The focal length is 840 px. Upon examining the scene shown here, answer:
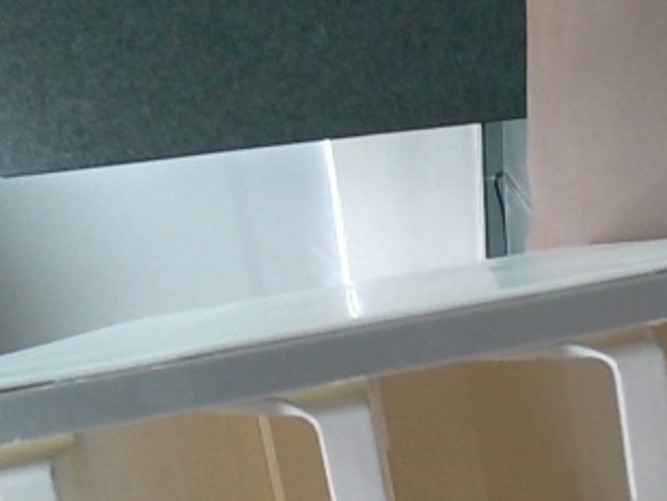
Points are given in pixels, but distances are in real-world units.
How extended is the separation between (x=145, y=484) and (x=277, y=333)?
0.074 metres

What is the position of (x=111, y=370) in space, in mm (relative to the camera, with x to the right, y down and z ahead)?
(-42, 23, 167)

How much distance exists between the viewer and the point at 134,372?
0.166 meters

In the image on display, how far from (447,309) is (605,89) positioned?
12.63 inches

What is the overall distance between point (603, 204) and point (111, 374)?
0.363m

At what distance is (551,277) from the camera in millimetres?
182

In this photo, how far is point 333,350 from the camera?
0.166 metres

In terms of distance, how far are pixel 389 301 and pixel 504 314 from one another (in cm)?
6.0

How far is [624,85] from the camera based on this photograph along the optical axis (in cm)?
41.9

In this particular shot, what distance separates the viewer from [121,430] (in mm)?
208

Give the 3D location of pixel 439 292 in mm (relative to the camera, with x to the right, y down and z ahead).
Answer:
(28, 11, 220)

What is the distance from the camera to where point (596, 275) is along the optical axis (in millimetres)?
170

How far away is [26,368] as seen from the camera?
20.4 cm

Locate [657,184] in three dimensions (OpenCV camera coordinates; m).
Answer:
(0.154, -0.032, 0.389)

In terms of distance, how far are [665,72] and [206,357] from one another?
0.928ft

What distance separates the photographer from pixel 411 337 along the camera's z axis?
6.53 inches

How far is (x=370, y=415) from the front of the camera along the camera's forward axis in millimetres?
174
